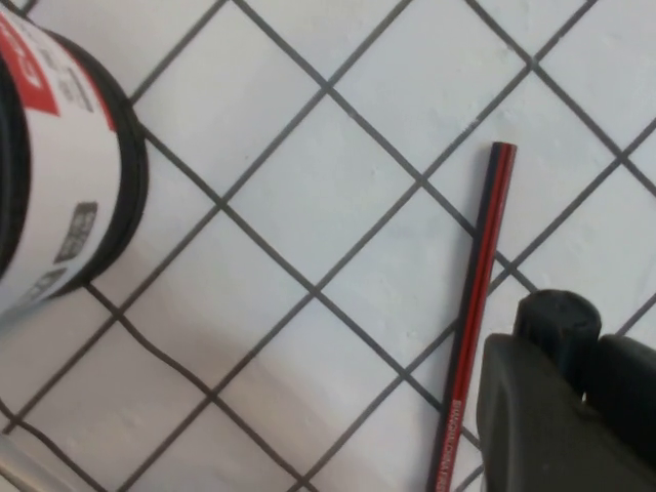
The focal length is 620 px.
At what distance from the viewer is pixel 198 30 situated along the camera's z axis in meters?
0.185

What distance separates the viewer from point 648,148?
0.617ft

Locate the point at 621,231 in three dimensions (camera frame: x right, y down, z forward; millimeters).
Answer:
(91, -7, 191)

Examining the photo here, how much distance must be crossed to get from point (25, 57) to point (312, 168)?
8.7 cm

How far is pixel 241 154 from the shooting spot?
7.45 inches

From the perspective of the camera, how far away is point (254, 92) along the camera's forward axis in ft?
0.614

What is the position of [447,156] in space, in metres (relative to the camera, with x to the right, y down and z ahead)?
(0.038, -0.030, 0.188)

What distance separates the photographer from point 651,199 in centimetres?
19.0

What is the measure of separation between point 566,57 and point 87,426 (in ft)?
0.608

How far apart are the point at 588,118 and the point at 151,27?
0.437 ft

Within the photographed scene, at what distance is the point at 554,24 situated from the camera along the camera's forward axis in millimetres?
184

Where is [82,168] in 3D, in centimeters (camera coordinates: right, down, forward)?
(-5.3, -1.9, 13.9)

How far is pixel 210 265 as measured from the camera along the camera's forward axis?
0.193 m

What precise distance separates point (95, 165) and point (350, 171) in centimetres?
7.5

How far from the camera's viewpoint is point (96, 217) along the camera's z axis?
15.3cm

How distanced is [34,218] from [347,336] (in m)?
0.104

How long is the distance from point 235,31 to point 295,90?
2.5cm

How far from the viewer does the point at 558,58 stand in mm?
185
